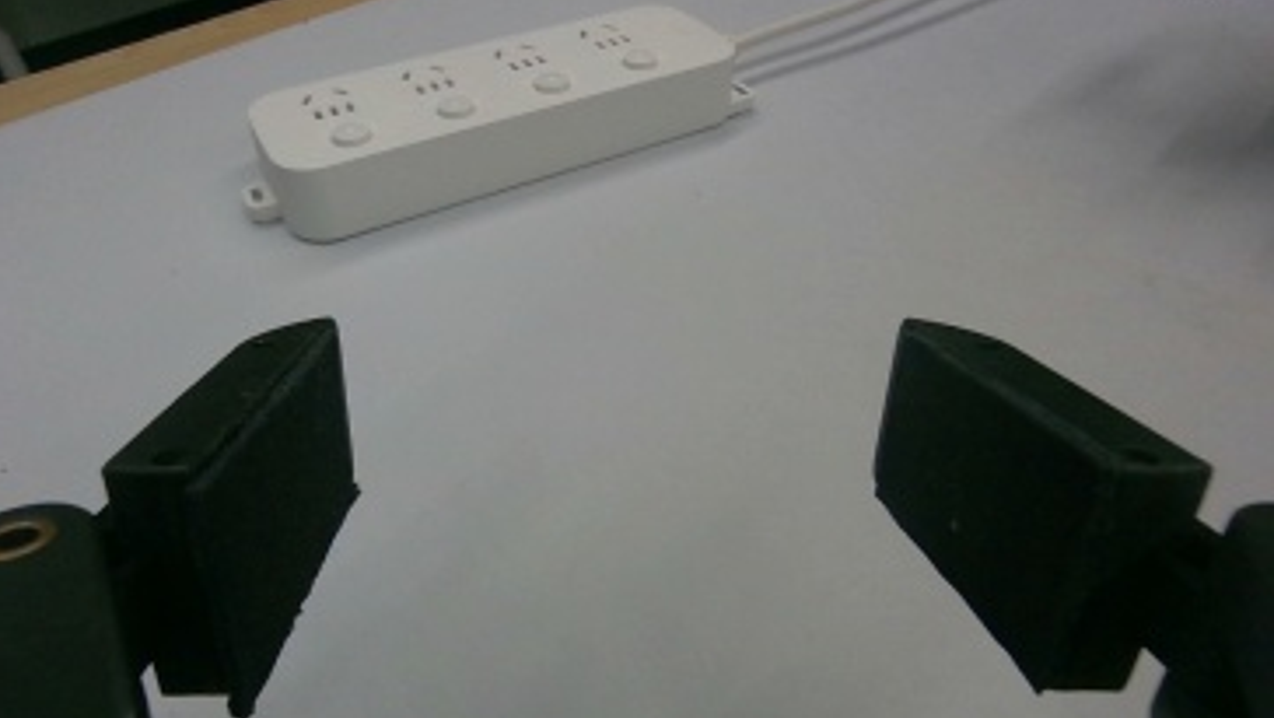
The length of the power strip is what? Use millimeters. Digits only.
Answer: 198
